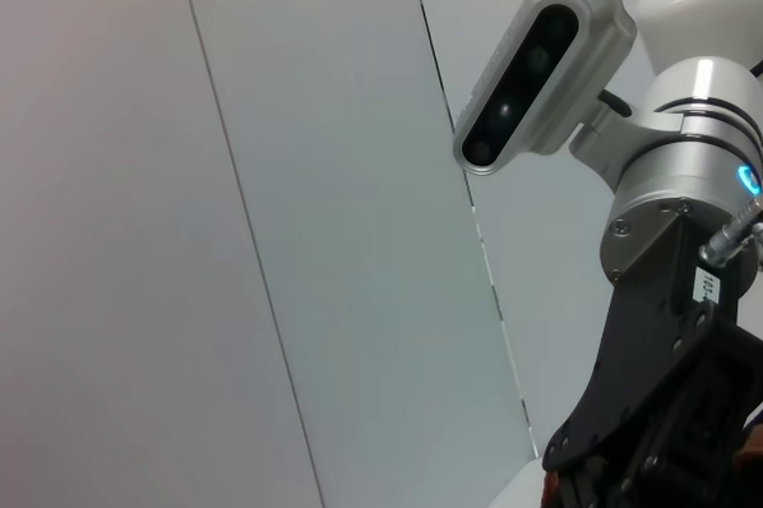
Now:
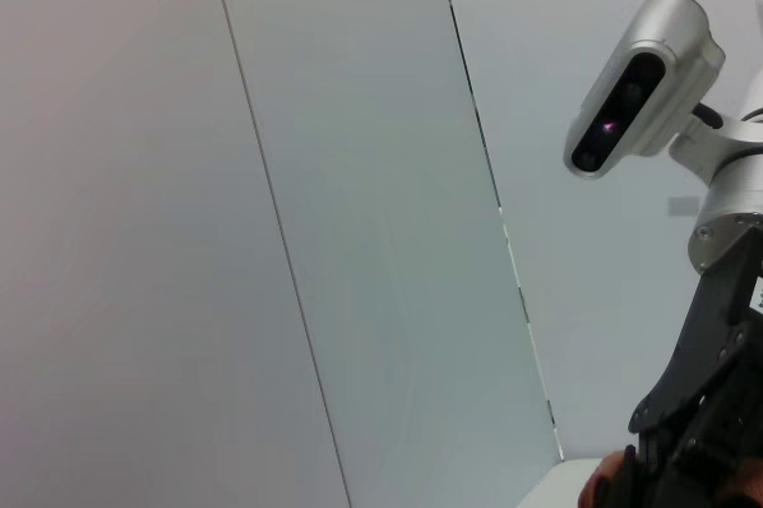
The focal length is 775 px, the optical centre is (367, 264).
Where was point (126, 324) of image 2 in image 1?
[92, 332]
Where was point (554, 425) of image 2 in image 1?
[528, 424]
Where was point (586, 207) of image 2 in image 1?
[557, 206]
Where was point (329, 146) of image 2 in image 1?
[300, 147]
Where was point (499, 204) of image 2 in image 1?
[472, 204]
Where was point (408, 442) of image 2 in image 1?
[383, 444]
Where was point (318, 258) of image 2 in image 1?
[289, 260]
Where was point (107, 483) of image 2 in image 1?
[74, 495]
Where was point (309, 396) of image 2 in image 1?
[281, 400]
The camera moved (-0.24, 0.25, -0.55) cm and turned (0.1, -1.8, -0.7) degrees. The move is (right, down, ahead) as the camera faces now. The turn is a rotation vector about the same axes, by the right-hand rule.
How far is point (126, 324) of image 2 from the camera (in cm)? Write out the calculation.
Same point in image 1: (92, 332)
Lens distortion: small
Corrected for the turn = (92, 332) rotated by (-0.1, 1.8, 0.7) degrees = (118, 329)
Parallax in x = 118 - 126 = -8 px, too small to triangulate
Estimated depth ≈ 45.5 cm
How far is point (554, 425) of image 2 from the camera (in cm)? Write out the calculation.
Same point in image 1: (528, 424)
Lens distortion: small
Corrected for the turn = (528, 424) rotated by (-0.1, 1.8, 0.7) degrees = (552, 429)
Parallax in y = 429 - 425 = 4 px, too small to triangulate
Estimated depth ≈ 93.3 cm
